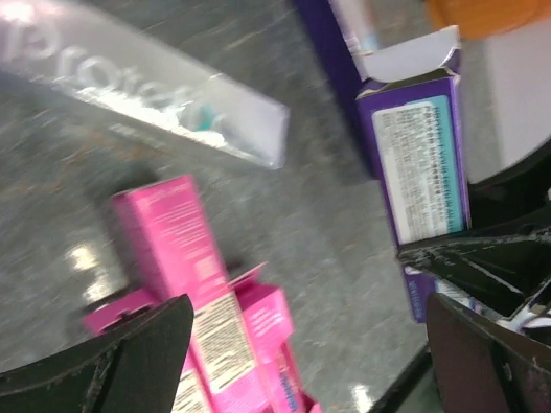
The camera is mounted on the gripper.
> How long would the purple carton at column 407, row 98 be if I held it up to a ruler in cm?
11.3 centimetres.
> Ignore everything else; how wide is the purple carton at column 407, row 98 in cm?
4.8 centimetres.
> From the camera, how far is the purple carton at column 407, row 98 in cm?
20.2 centimetres.
